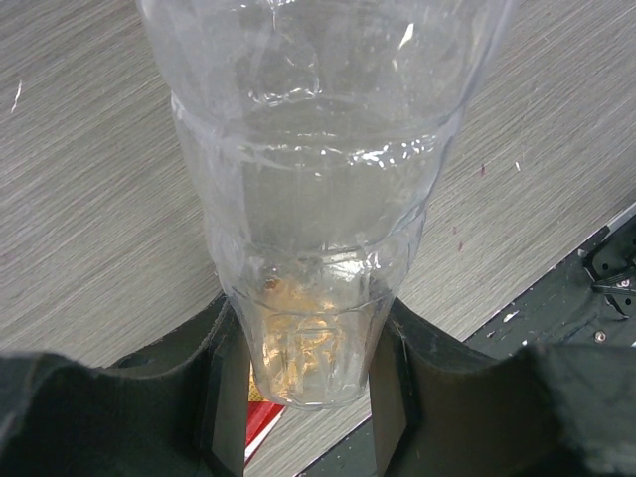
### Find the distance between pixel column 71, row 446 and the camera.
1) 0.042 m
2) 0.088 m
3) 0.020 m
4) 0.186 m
1) 0.042 m

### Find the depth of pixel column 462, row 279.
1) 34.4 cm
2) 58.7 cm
1) 34.4 cm

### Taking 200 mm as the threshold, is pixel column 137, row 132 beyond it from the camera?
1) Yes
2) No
1) Yes

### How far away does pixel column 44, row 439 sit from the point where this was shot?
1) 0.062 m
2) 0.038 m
2) 0.038 m

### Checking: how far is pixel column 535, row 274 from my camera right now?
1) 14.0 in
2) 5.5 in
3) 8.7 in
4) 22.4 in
1) 14.0 in

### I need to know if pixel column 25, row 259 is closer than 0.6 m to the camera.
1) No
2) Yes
2) Yes

